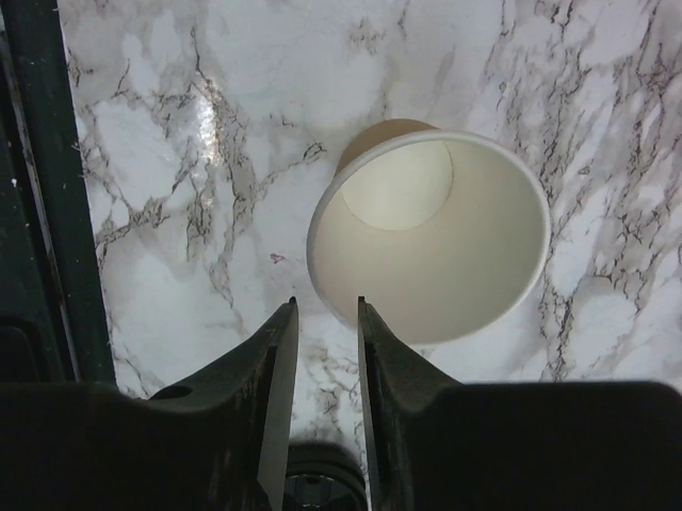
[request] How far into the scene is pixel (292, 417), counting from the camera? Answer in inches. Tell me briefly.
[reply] From the lens, pixel (292, 417) is about 12.8 inches away.
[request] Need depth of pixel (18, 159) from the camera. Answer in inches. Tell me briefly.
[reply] Seen from the camera, pixel (18, 159) lies at a depth of 8.8 inches.
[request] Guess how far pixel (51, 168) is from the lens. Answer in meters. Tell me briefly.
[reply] Looking through the camera, pixel (51, 168) is about 0.226 meters away.
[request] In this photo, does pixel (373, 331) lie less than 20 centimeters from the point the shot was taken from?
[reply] yep
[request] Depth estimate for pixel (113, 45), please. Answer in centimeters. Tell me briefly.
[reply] The distance between the lens and pixel (113, 45) is 19.7 centimeters.
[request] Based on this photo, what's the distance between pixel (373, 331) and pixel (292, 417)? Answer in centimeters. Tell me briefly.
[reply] The segment joining pixel (373, 331) and pixel (292, 417) has a length of 24.1 centimeters.
